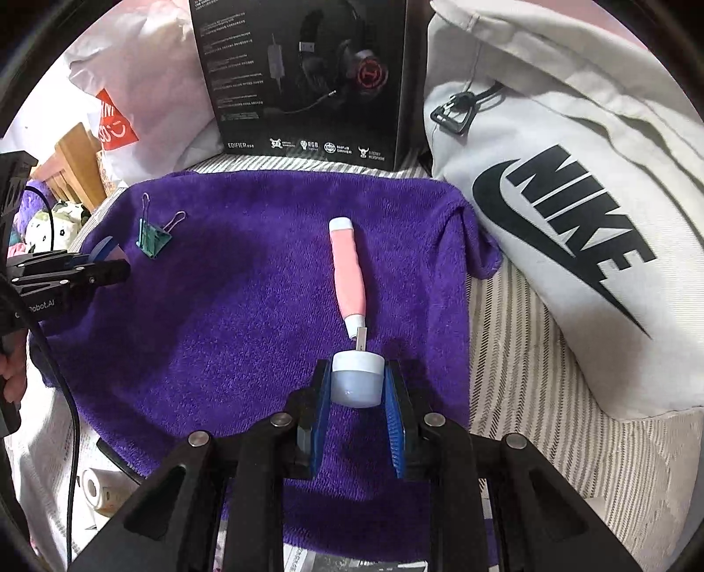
Q1. Say which is more distant from the camera: the surface at (x=139, y=226) or the surface at (x=456, y=202).
A1. the surface at (x=139, y=226)

Q2. Depth estimate for the surface at (x=542, y=147), please.
A2. 11.0 cm

Q3. Depth check: is the surface at (x=494, y=486) in front of the surface at (x=525, y=181) from the camera's point of view?
A3. yes

Q4. What's the z-distance of the surface at (x=331, y=357) from the camera?
A4. 14.3 cm

Q5. Depth to the surface at (x=153, y=414), please.
A5. 12.1 cm

